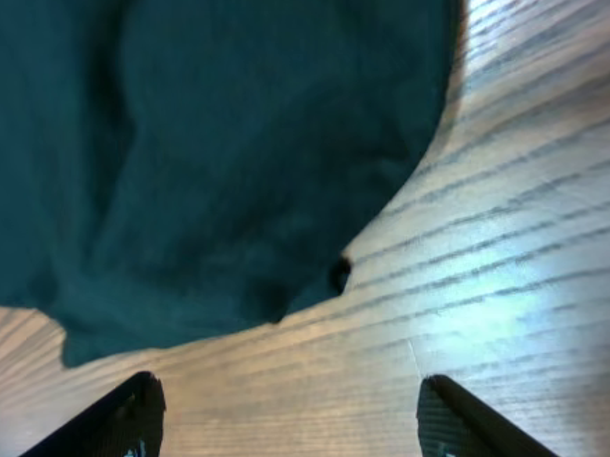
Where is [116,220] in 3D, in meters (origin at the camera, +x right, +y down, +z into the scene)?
(-0.074, -0.003, 0.174)

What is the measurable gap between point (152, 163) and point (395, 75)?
93 millimetres

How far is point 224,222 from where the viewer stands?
153 millimetres

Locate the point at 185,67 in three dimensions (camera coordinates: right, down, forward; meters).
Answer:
(-0.040, -0.054, 0.150)

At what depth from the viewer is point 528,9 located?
115 mm

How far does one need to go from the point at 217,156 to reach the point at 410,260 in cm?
7.7

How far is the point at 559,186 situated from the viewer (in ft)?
0.43

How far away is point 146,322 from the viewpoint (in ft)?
0.59

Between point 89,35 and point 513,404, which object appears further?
point 513,404

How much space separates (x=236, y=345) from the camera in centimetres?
21.4

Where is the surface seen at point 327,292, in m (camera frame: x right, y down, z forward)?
(0.008, 0.022, 0.158)

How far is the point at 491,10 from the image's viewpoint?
0.12 meters

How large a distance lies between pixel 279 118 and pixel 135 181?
0.210ft

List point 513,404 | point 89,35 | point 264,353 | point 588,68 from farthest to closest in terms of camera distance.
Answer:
point 264,353 > point 513,404 > point 89,35 > point 588,68

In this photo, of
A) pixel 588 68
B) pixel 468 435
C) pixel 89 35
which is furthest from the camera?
pixel 89 35

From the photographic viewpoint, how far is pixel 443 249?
0.15 meters

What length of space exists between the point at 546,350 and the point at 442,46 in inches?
4.16

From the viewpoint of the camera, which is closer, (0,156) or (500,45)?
(500,45)

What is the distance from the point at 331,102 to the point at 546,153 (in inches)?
2.46

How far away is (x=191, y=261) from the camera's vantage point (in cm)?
15.5

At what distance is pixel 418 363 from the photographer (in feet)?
0.58

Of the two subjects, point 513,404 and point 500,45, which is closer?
point 500,45
